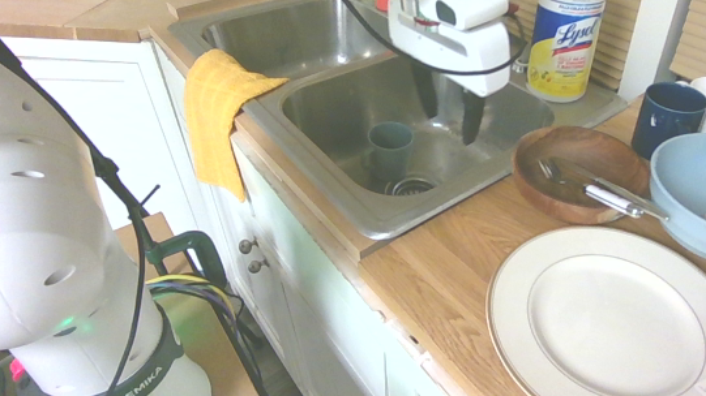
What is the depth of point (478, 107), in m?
0.622
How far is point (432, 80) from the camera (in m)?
0.691
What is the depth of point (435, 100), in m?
0.711
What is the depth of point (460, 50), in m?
0.567
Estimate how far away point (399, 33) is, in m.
0.664
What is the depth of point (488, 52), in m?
0.534
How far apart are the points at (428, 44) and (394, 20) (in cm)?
7.6
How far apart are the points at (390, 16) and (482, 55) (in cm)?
18.4
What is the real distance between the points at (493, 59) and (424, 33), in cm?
11.2
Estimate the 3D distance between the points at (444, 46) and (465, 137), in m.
0.124
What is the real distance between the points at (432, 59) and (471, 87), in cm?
6.7
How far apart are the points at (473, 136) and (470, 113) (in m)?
0.042
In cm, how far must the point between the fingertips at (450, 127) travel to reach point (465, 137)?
4.9
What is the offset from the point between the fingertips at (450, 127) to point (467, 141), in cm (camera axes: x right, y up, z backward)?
1.9, -2.0, 4.0
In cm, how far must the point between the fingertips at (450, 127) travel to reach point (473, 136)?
5.0
